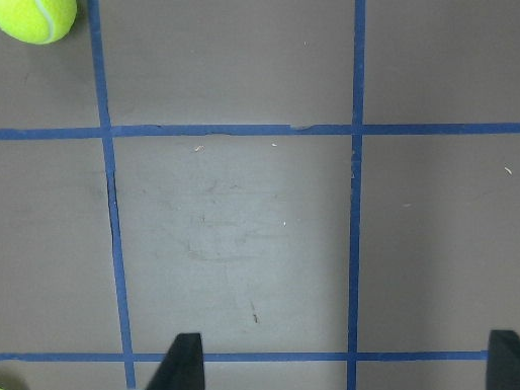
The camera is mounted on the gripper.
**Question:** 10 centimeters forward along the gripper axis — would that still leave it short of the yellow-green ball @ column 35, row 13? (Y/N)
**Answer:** Y.

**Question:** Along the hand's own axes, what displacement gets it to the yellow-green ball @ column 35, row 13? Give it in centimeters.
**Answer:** 24 centimeters to the left, 16 centimeters up and 25 centimeters forward.

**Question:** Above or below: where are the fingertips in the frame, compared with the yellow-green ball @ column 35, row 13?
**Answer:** Below.

